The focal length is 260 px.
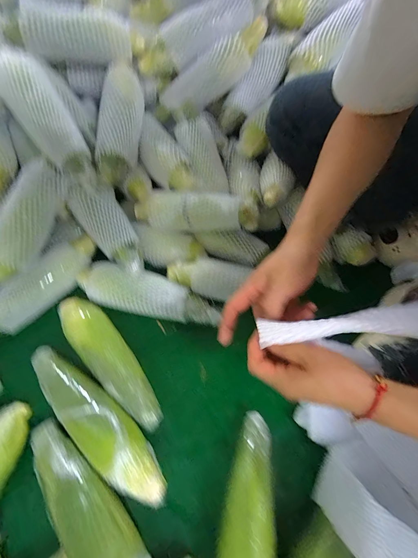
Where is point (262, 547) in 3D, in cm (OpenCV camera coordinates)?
(6.0, 30.1, 29.2)

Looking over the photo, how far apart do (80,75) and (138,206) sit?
0.271m

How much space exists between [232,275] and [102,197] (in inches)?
10.37

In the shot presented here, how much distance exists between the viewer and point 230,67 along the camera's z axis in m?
0.491

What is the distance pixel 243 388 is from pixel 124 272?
11.03 inches

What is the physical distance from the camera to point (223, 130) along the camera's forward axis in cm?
53.9

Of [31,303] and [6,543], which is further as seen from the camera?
[31,303]

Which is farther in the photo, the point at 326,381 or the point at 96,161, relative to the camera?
the point at 96,161

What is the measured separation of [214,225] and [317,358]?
29.6 cm

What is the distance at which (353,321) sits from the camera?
249 millimetres

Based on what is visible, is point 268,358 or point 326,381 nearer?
point 326,381

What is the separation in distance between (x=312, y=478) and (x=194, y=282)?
0.323 metres

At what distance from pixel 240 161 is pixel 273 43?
0.828 ft

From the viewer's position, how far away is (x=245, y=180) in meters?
0.507

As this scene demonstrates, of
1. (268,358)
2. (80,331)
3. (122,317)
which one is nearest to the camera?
(268,358)

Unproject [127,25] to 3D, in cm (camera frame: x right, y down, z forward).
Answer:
(-14.9, -46.0, 47.3)

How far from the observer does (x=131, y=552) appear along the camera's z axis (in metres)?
0.281

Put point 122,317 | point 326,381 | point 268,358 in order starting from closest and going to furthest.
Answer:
point 326,381, point 268,358, point 122,317

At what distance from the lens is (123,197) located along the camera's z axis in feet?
1.700

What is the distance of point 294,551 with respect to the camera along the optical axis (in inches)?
11.85

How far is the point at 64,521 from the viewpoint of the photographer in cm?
29.9

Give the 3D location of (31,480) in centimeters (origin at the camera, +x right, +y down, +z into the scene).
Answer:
(-24.6, 27.9, 36.1)

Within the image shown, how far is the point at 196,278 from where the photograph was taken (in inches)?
18.02
